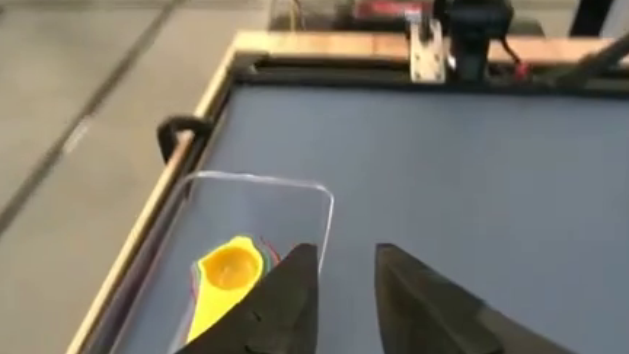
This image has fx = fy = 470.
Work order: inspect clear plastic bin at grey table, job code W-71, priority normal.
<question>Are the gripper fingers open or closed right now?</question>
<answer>The gripper fingers are open, with a gap between them.</answer>
<question>Depth order question: does the spot at pixel column 223, row 271 come after the surface at column 310, row 260 going away from the camera?</question>
<answer>Yep</answer>
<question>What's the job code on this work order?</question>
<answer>W-71</answer>
<question>Of the surface at column 463, row 296 and the surface at column 56, row 41, which has the smaller depth?</question>
<answer>The surface at column 463, row 296</answer>
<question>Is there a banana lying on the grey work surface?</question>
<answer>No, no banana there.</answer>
<question>How far is the surface at column 60, row 229 from where the picture was taken? Roughly is fine.</question>
<answer>68 inches</answer>
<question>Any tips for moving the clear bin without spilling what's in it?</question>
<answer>Keep it level and lift it slowly so the items inside don't slide.</answer>
